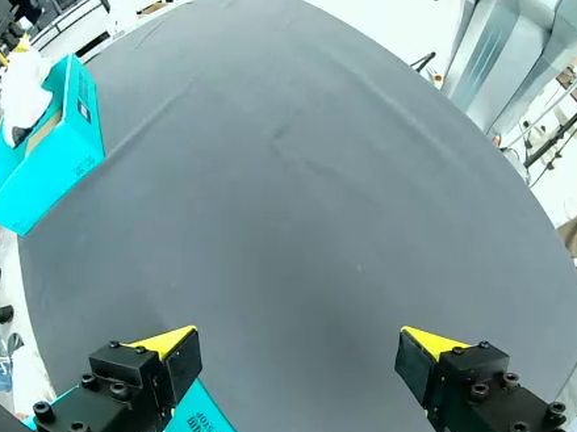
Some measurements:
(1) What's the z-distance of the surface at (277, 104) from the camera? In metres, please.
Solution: approx. 0.48 m
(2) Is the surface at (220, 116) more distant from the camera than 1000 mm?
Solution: nope
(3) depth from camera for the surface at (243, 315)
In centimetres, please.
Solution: approx. 35 cm
